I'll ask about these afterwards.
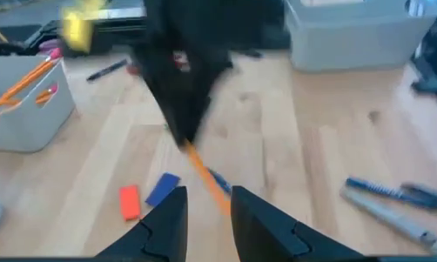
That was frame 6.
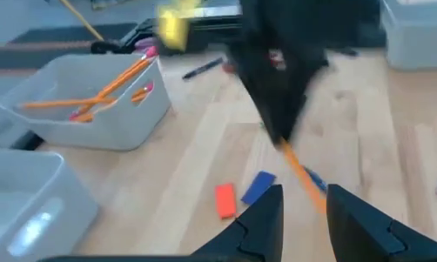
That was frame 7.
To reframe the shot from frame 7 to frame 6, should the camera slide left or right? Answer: right
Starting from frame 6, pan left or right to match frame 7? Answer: left
